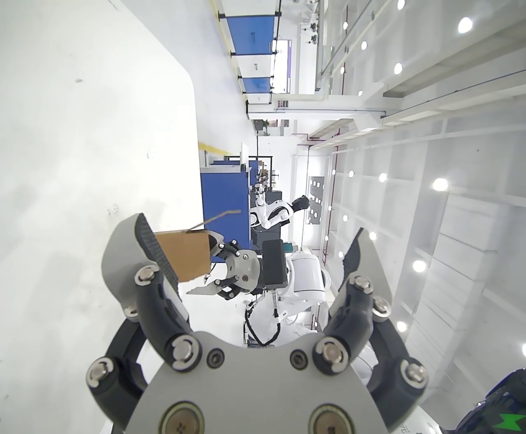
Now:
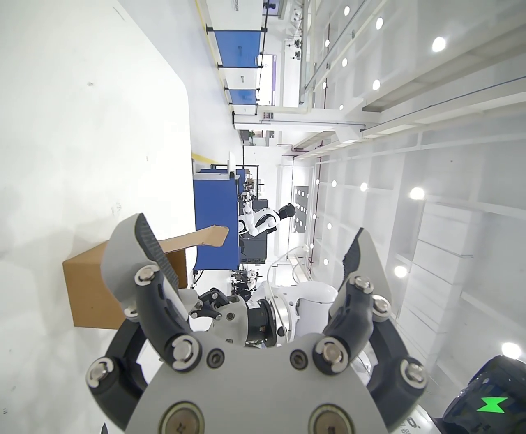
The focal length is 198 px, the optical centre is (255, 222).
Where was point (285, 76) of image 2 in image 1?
[300, 61]
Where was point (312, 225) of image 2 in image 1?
[328, 217]
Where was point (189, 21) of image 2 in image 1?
[200, 9]
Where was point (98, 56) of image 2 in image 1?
[88, 52]
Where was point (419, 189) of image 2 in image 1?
[443, 180]
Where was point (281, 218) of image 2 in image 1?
[294, 210]
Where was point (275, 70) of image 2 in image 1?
[290, 55]
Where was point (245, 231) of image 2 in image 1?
[258, 223]
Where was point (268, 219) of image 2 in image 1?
[281, 212]
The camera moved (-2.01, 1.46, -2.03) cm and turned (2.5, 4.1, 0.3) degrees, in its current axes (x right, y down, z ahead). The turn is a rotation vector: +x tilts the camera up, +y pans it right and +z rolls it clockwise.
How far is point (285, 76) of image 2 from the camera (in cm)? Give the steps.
Same point in image 1: (300, 61)
Lens distortion: too large to triangulate
Depth ~ 595.9 cm
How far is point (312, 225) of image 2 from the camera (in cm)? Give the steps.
Same point in image 1: (328, 217)
Lens distortion: small
With the camera's turn undone = (328, 217) rotated by (-2.5, -4.1, -0.3) degrees = (312, 225)
Shift in x = 312 - 312 = 0 px, too small to triangulate
Depth ~ 767.6 cm
